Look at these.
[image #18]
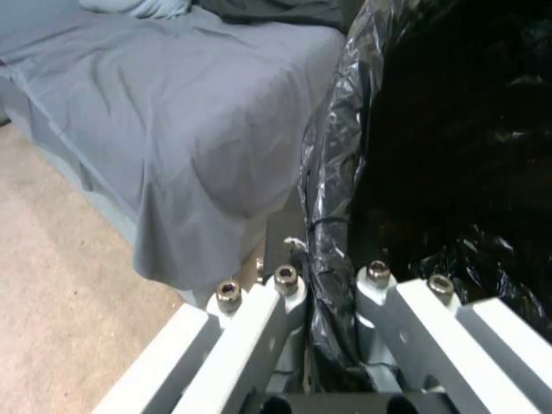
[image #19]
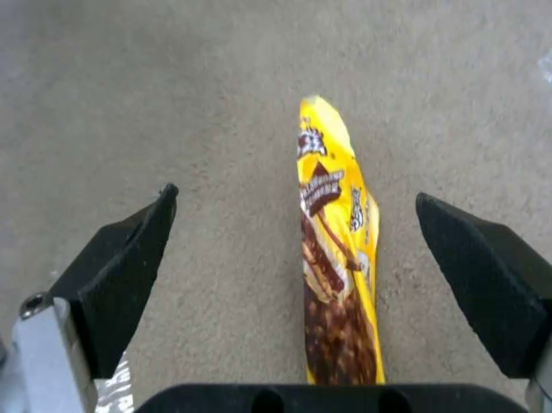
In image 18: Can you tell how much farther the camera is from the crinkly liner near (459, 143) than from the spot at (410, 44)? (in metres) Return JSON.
{"answer_m": 0.055}
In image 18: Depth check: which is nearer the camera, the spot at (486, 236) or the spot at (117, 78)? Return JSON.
{"answer": "spot at (486, 236)"}
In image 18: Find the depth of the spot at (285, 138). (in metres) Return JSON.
{"answer_m": 0.542}
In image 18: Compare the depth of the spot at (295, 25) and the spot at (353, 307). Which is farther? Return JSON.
{"answer": "spot at (295, 25)"}
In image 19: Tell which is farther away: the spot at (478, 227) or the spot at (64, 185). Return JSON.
{"answer": "spot at (64, 185)"}
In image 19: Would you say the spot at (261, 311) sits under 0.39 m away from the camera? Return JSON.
{"answer": true}
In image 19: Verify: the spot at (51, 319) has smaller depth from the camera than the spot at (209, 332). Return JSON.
{"answer": true}
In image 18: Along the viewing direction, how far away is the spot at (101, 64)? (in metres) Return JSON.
{"answer_m": 0.636}
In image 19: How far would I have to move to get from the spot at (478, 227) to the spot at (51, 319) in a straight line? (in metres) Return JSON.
{"answer_m": 0.120}
